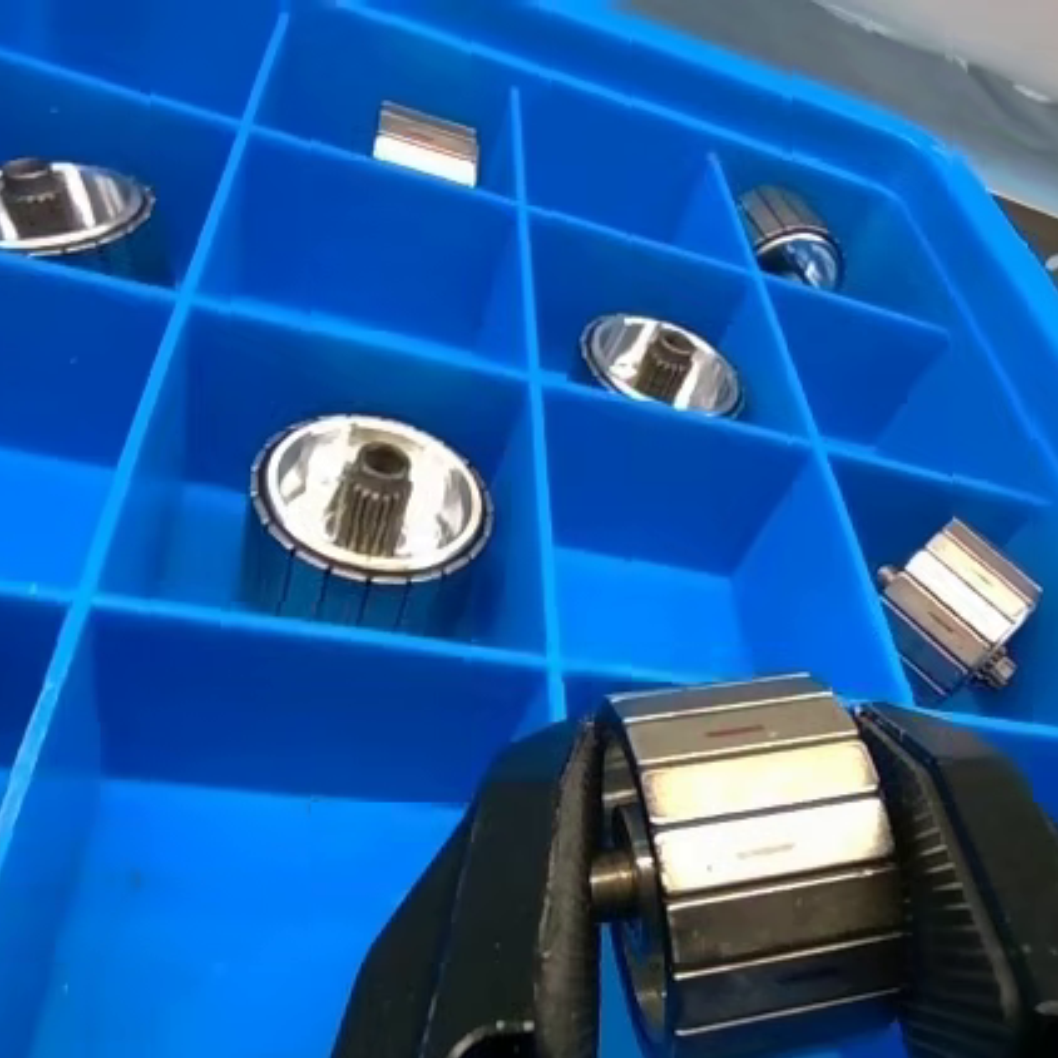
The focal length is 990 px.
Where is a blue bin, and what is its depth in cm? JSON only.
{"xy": [194, 790], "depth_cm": 12.9}
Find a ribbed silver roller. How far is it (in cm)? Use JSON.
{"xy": [367, 512], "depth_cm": 13.9}
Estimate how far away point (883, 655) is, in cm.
14.4
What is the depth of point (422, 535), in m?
0.144
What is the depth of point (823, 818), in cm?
8.1
